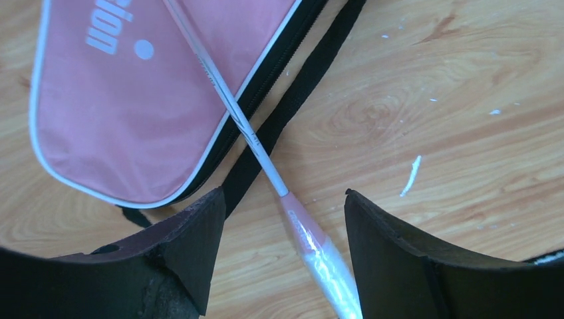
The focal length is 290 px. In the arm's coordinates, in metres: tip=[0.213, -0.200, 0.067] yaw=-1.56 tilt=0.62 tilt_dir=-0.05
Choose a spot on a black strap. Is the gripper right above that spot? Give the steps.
Black strap: pixel (243, 173)
Spot straight below the gripper: (282, 174)
Error right in the picture ~ -0.026 m
Error up in the picture ~ -0.004 m
Picture right, in the arm's axes = (cos(yaw), sin(yaw)) = (cos(-1.56), sin(-1.56)) = (0.011, -1.000)
Picture up, in the arm's axes = (-sin(yaw), cos(yaw)) = (1.000, 0.011)
Move = error right * picture right + error up * picture up = -0.026 * (0.011, -1.000) + (-0.004) * (1.000, 0.011) = (-0.004, 0.026) m
Goal = tip + move = (0.213, -0.200) + (-0.004, 0.026) = (0.209, -0.174) m
Distance to move = sqrt((-0.004)**2 + 0.026**2) = 0.026 m
Lined up (within 0.02 m)? 0.026 >= 0.02, so no
